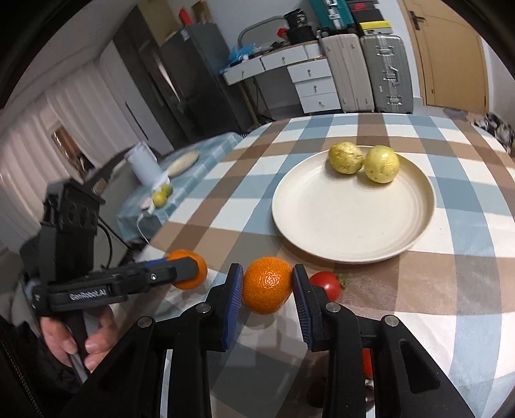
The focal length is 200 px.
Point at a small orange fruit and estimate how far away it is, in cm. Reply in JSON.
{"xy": [267, 279], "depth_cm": 11.4}
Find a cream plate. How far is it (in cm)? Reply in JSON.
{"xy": [342, 218], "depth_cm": 21.5}
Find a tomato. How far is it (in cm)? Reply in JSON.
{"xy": [324, 279], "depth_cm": 15.2}
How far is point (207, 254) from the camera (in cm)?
26.1
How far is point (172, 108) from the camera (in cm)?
204.3
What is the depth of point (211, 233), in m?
0.29
